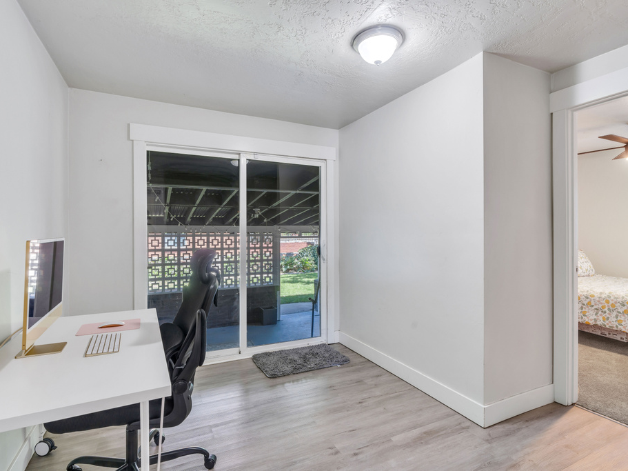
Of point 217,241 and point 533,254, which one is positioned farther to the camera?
point 217,241

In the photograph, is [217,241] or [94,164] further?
[217,241]

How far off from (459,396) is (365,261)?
1452mm

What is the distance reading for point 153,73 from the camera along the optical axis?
8.36ft

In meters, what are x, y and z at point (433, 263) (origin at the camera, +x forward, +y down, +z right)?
(2.67, 0.22, 0.91)

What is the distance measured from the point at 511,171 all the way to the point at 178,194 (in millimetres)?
2741

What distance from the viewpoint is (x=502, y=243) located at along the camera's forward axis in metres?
2.34

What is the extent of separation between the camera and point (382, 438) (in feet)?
7.00

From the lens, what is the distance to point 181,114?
321 cm

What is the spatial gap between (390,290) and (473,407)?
43.6 inches

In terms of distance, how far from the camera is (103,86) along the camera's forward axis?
9.15ft

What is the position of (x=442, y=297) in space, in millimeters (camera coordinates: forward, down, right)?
(2577, 457, 949)

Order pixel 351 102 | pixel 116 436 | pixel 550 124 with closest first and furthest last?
pixel 116 436
pixel 550 124
pixel 351 102

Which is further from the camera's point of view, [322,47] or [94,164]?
[94,164]

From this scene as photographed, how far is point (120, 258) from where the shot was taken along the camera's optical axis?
2989mm

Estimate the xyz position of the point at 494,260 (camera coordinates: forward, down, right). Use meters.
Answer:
(2.30, 0.16, 1.19)

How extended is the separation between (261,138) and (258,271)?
135 cm

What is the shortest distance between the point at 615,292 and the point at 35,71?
216 inches

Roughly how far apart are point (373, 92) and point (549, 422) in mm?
2698

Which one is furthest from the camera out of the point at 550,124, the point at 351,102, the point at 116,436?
the point at 351,102

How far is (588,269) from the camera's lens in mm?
4949

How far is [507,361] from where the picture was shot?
236 cm

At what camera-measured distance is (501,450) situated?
2.00 m
